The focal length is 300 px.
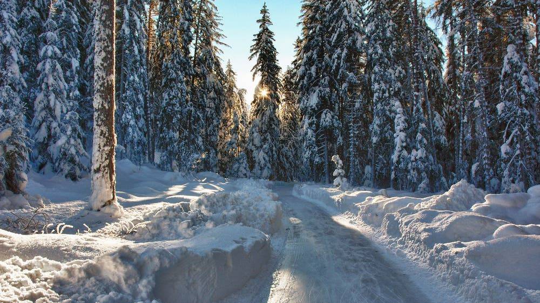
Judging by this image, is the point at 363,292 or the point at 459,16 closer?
the point at 363,292

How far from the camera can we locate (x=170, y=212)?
6387 mm

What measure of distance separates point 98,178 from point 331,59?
64.8ft

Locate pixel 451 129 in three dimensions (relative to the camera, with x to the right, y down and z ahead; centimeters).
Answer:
(1410, -174, 2342)

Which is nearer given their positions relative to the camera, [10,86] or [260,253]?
[260,253]

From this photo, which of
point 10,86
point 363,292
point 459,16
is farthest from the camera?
point 459,16

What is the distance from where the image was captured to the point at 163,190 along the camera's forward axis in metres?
12.7

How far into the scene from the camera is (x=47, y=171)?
1289 centimetres

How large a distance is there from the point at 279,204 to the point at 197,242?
599cm

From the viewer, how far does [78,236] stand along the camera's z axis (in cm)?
455

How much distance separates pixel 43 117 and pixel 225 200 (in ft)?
33.2

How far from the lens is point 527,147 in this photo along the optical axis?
38.4ft

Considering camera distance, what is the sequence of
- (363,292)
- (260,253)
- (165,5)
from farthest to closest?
1. (165,5)
2. (260,253)
3. (363,292)

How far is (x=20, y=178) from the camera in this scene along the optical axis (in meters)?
7.44

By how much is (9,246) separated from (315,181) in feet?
85.6

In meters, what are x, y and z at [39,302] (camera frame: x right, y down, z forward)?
(-1.87, 1.23, 2.45)

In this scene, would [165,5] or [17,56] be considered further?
[165,5]

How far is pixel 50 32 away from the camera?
13.9 metres

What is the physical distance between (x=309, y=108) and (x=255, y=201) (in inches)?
609

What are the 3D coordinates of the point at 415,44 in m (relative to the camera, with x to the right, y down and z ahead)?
(8.43, -6.21, 17.44)

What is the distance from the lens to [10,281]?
2594 millimetres

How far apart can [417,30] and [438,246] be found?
1579 centimetres

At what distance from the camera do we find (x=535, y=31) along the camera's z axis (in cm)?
1392
